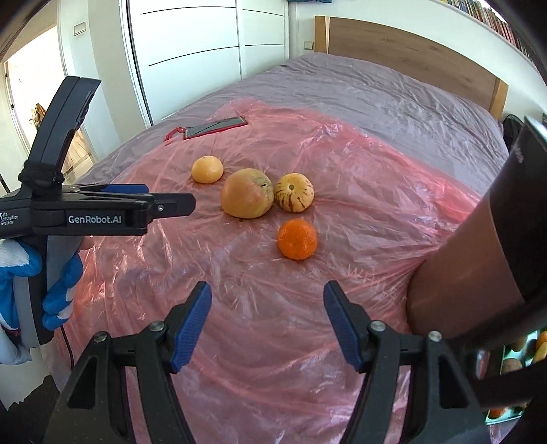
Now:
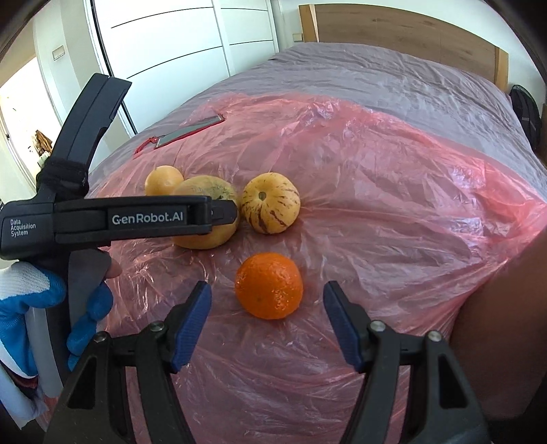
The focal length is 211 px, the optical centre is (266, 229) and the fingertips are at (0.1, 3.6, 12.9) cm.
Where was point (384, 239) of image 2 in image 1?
[364, 220]
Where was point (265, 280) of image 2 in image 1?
[298, 233]
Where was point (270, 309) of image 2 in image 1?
[299, 249]
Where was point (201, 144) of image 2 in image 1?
[233, 142]
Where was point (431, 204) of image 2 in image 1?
[397, 204]
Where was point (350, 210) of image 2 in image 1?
[344, 202]
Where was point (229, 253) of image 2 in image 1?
[266, 222]
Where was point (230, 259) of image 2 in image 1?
[267, 225]
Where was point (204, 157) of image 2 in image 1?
[240, 153]
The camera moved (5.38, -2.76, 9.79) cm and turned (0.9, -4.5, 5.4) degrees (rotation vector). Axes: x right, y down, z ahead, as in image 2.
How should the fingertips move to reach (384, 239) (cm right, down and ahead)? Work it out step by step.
In image 1: (364, 220)
Lens distortion: too large to triangulate
Depth by eye ≈ 14.7 cm
Right of the camera ≈ 9.3 cm
Down from the camera ≈ 0.8 cm
Offset = (right, down, depth) − fingertips = (9.3, 0.8, 14.7) − (0.1, 3.6, 12.9) = (9.2, -2.8, 1.8) cm
Would closing now pinch that exact spot? no
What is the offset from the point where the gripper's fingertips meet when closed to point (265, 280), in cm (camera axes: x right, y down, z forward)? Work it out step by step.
In image 1: (298, 233)
Lens distortion: small
Corrected for the turn = (298, 233) rotated by (-0.9, 4.5, -5.4) degrees = (316, 233)
Disparity in x = 316 − 265 = 51 px
Pixels from centre = 316 − 266 = 50 px
Depth = (focal length × move right − pixels from centre × move ahead) ÷ disparity = (211 × 5.38 − 50 × 9.79) ÷ 51 = (1135.18 − 489.5) ÷ 51 = 645.68 ÷ 51 = 12.7 cm
Right of the camera = (x − centre x) × depth ÷ focal length = (265 − 266) × 12.7 ÷ 211 = -0.1 cm
Down from the camera = (y − centre y) × depth ÷ focal length = (280 − 229) × 12.7 ÷ 211 = 3.1 cm
Offset = (right, down, depth) − fingertips = (-0.1, 3.1, 12.7) − (0.1, 3.6, 12.9) = (-0.2, -0.5, -0.2) cm
Would closing now pinch that exact spot? yes
